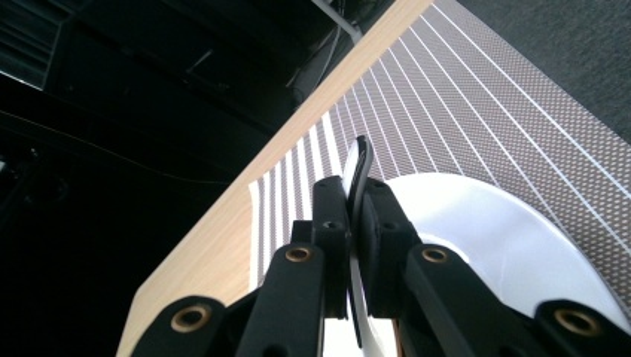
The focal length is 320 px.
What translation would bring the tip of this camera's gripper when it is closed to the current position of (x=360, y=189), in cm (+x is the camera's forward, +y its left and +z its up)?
(-1.8, -0.5, 0.3)

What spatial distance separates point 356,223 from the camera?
0.303 ft

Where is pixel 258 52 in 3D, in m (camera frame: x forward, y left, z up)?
(1.759, 0.309, 0.684)

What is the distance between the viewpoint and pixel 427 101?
0.773ft

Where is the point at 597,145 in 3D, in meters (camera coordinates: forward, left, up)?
(0.142, -0.125, 0.015)

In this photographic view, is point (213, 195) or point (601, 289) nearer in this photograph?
point (601, 289)

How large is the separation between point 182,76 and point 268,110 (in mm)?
415

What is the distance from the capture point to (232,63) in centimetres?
148.0

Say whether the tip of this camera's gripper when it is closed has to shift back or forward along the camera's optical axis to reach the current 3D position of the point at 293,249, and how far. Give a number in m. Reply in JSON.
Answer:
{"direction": "back", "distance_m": 0.040}

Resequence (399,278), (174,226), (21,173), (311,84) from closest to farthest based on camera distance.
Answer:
(399,278) < (21,173) < (174,226) < (311,84)

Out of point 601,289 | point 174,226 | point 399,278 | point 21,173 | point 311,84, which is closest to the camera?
point 399,278

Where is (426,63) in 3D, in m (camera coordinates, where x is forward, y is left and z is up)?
(0.254, -0.088, 0.091)

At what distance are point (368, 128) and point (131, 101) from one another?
1.35 m

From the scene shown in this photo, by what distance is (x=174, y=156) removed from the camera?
144.5cm

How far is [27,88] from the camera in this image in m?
1.19

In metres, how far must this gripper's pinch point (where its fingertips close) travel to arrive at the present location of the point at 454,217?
0.09

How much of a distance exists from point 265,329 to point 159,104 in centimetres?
151.1

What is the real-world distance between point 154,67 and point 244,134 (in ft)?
1.52

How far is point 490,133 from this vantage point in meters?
0.19

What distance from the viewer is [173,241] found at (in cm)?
148.0

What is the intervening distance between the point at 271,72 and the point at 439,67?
1761mm

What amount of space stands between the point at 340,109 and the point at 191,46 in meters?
1.29

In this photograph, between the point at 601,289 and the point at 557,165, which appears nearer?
the point at 601,289

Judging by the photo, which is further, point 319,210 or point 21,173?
point 21,173

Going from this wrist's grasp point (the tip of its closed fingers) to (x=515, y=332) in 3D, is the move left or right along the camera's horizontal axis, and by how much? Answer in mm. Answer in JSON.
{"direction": "right", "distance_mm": 21}

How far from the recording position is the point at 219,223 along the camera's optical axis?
472 millimetres

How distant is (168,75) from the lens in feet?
4.47
